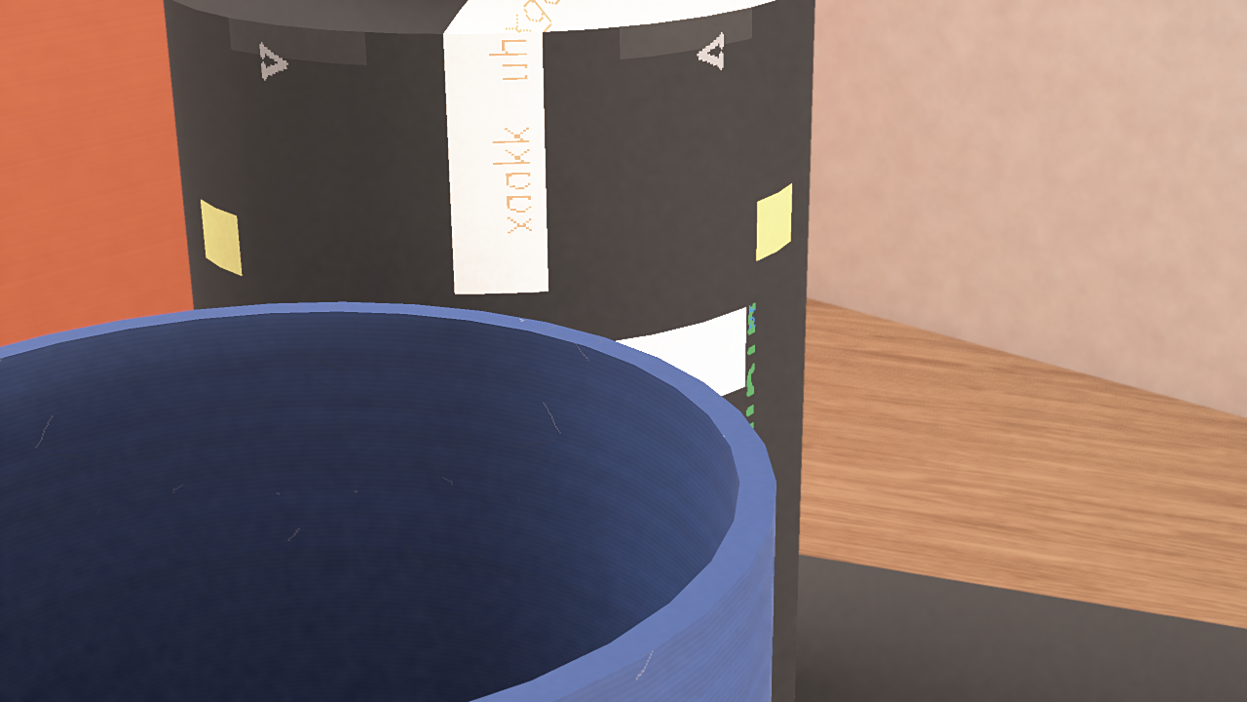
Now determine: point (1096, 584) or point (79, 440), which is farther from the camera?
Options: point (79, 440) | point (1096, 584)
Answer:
point (1096, 584)
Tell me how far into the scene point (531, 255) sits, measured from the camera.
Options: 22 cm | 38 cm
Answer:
22 cm
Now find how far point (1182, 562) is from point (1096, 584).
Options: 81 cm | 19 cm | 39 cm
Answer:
19 cm
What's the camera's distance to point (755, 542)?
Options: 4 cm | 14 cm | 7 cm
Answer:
14 cm
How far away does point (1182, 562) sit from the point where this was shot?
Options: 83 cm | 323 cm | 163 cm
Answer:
323 cm
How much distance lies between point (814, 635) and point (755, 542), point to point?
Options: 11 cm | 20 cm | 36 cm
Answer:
20 cm
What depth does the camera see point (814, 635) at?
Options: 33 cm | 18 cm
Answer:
33 cm
